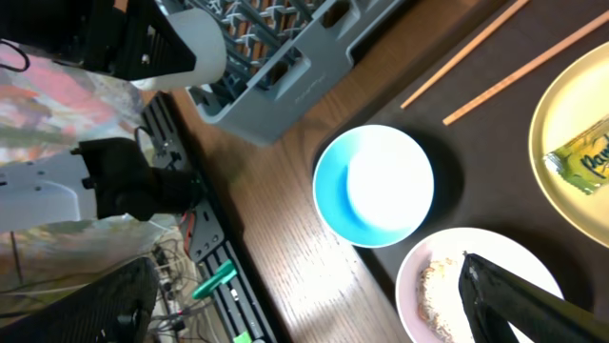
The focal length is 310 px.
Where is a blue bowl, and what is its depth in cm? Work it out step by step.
Pixel: (373, 177)
Edge pixels: (331, 228), (416, 143)
Size in pixels = √((416 - 331)² + (228 - 143)²) = 120 px
Real size ≈ 12.1 cm
Distance = focal length × real size / size in pixels = 310 × 12.1 / 120 = 31.3 cm
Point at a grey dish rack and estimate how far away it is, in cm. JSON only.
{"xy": [280, 90], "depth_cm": 35.4}
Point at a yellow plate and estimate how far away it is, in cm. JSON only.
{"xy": [574, 104], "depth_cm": 26.7}
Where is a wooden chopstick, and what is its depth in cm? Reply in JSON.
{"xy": [593, 25], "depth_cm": 27.0}
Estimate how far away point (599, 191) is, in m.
0.252
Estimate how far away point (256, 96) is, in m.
0.341
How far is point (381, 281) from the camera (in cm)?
33.0
